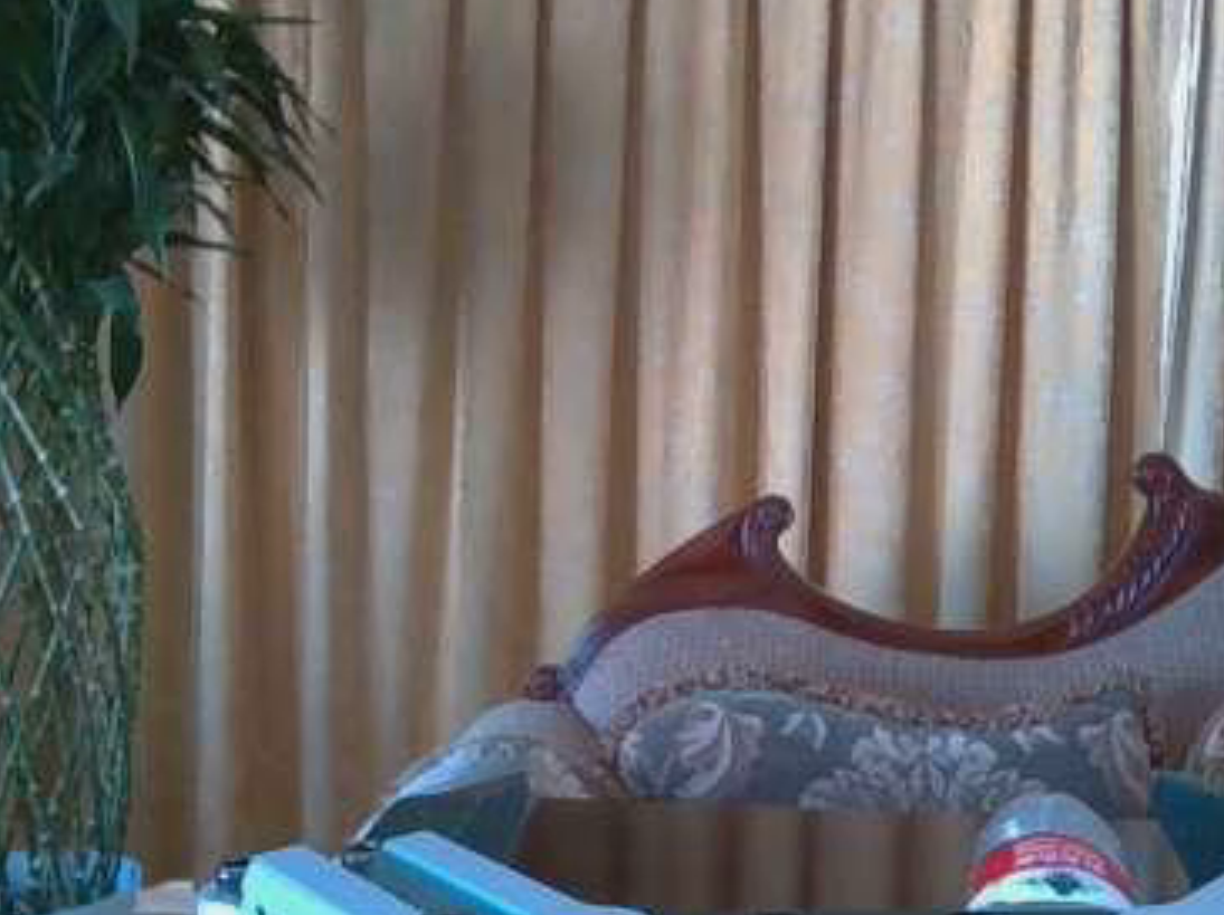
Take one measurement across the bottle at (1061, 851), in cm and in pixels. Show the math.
True span ≈ 6.1 cm
Edges: (977, 851), (1125, 851)
Apparent span = 1125 - 977 = 148 px
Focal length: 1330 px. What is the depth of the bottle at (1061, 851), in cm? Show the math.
Distance from the camera = focal length * true span / apparent span = 1330 * 6.1 / 148 = 54.8 cm
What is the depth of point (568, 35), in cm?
239.3
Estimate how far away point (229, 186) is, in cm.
239.4
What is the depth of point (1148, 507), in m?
1.925
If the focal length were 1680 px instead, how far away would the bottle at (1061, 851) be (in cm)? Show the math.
Distance from the camera = focal length * true span / apparent span = 1680 * 6.1 / 148 = 69.2 cm
